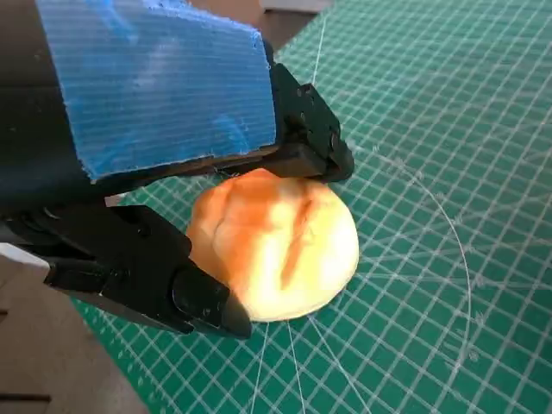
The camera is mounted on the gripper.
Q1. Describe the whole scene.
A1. A black robotic gripper with a patch of blue tape is positioned around a round, golden-brown bun. The bun is on a green cutting mat marked with white grid lines, angled lines and a curve. Part of a brownish floor is visible beyond the mat's edge.

Q2. What distance separates the point at (224, 401) from the camera?
A2. 5.7 inches

Q3. At what distance from the camera does the round golden bun at (276, 246) appear?
A3. 5.3 inches

Q4. Where along the depth axis is the point at (361, 164), counting from the camera?
A4. 7.4 inches

Q5. What's farther from the viewpoint: the point at (289, 360) or the point at (474, 36)?
A5. The point at (474, 36)

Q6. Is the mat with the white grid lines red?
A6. No, the mat with the white grid lines is green.

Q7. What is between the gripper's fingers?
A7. A round bread-like bun

